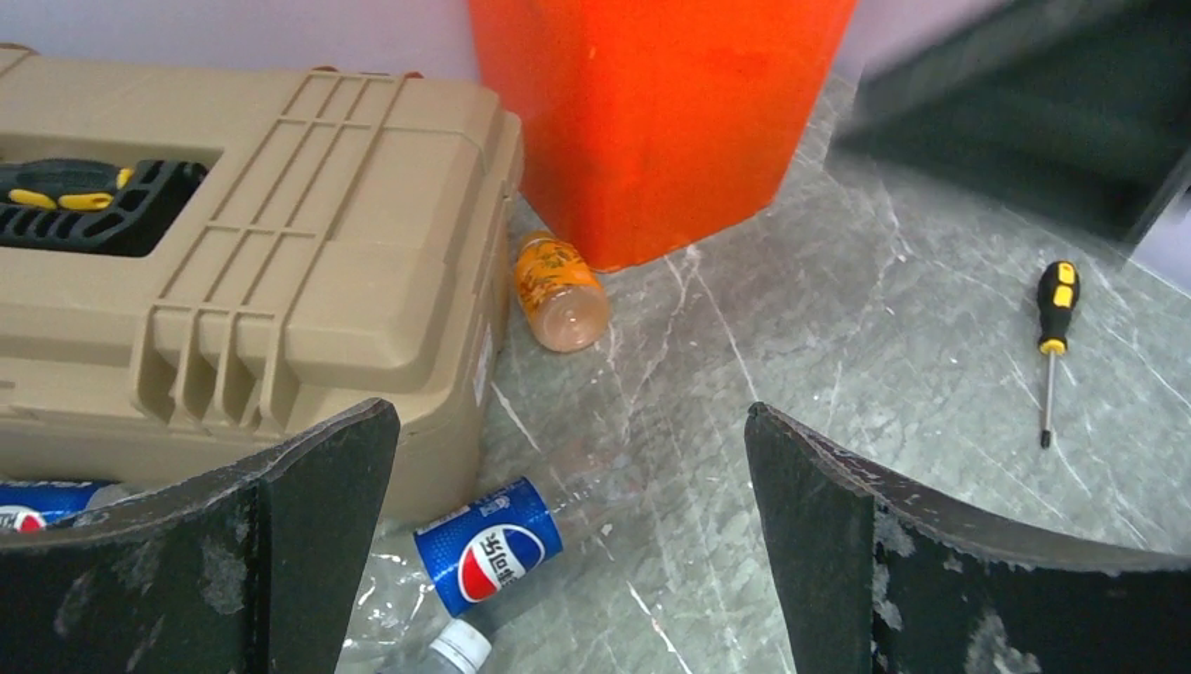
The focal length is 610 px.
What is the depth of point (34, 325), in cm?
24.9
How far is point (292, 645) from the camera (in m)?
0.098
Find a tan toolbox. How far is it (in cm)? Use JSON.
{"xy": [312, 298], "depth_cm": 25.3}
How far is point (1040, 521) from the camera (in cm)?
43.1
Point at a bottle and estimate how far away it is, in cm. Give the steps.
Location: (559, 291)
Opposite edges: (523, 307), (592, 273)
Span in the image = sqrt((592 - 523)^2 + (307 - 273)^2) = 77 px
True span: about 5.9 cm
Distance = focal length * true span / span in the image = 610 * 5.9 / 77 = 46.7 cm
